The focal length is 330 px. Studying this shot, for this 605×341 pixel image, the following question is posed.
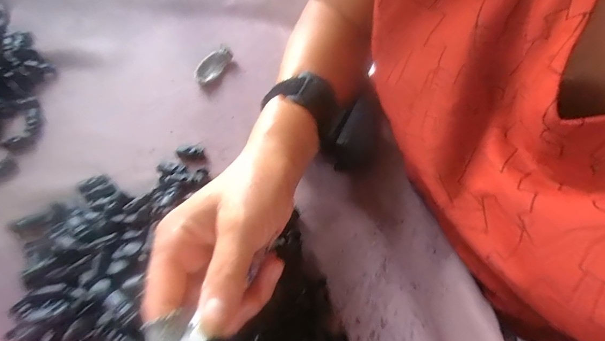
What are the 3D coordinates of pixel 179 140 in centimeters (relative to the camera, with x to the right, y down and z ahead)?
(-12.6, -3.0, 33.1)

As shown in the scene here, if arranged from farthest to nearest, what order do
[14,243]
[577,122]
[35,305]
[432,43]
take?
[14,243]
[35,305]
[432,43]
[577,122]

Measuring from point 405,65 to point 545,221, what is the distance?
117mm

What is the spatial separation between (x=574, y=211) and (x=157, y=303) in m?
0.209

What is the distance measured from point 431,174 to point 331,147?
88 mm

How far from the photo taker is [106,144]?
32.5 centimetres

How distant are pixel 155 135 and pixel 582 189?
33.6cm

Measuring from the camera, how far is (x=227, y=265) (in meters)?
0.171

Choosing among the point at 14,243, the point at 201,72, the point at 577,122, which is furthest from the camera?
the point at 201,72

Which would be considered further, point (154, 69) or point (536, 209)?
point (154, 69)

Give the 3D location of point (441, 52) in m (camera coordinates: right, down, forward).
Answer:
(0.082, -0.070, 0.197)

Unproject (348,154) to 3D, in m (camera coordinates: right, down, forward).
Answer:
(0.038, -0.013, 0.276)

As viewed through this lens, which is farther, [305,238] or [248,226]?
[305,238]

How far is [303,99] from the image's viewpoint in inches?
10.24

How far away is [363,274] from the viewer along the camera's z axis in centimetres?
25.6

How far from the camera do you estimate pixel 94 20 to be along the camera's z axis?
0.439m

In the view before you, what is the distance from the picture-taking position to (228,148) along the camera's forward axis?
328mm

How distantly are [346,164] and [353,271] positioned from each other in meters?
0.085

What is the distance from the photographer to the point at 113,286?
222 millimetres

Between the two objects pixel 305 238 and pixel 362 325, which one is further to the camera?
pixel 305 238

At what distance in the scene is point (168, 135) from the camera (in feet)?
1.097

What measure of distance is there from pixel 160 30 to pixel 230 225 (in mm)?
362

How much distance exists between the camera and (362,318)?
0.809 feet
